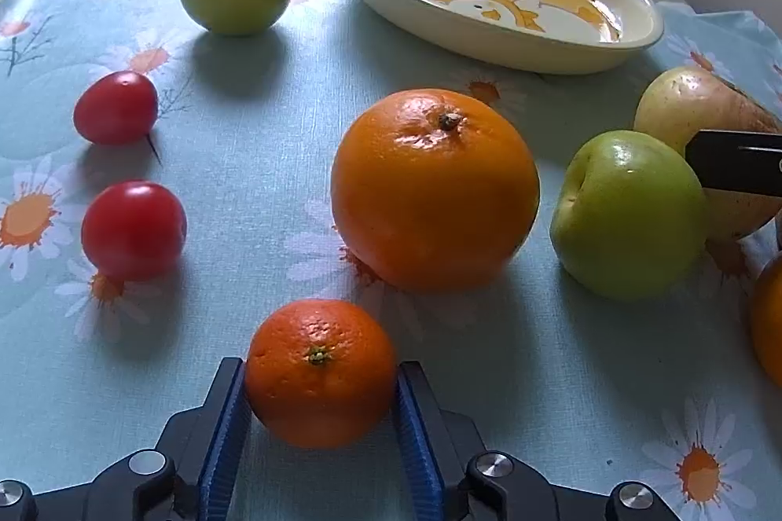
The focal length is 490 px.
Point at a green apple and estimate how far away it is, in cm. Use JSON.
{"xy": [629, 221], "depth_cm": 11.4}
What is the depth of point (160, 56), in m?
0.220
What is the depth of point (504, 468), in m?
0.075
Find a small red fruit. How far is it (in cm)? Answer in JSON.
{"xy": [118, 108], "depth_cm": 16.8}
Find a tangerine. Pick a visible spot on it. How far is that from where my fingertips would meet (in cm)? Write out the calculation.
Where the fingertips would meet: pixel (321, 375), depth: about 13.1 cm
Tangerine: pixel (432, 178), depth: about 11.3 cm
Ahead = object depth - fingertip depth = 11.3 - 13.1 = -1.8 cm
Right of the fingertips: about 2.6 cm
Down from the fingertips: about -5.2 cm
Total distance = sqrt(ahead^2 + right^2 + down^2) = sqrt((-1.8)^2 + 2.6^2 + (-5.2)^2) = 6.1 cm
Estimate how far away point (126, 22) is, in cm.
24.3
